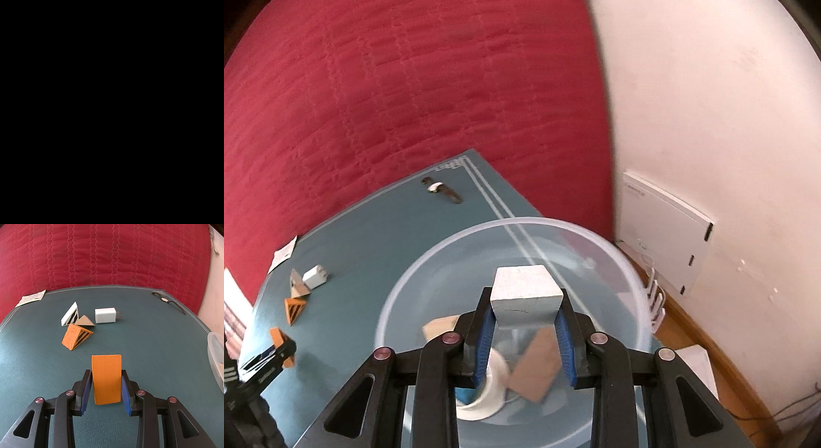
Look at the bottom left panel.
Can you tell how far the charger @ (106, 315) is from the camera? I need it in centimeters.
Approximately 21.8 centimeters

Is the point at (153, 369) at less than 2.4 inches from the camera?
No

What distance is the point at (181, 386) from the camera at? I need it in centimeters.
Approximately 12.7 centimeters

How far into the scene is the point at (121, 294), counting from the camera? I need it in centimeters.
Approximately 38.7 centimeters

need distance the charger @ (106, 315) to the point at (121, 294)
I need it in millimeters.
Approximately 213 millimeters

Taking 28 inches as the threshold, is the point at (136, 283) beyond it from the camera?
No

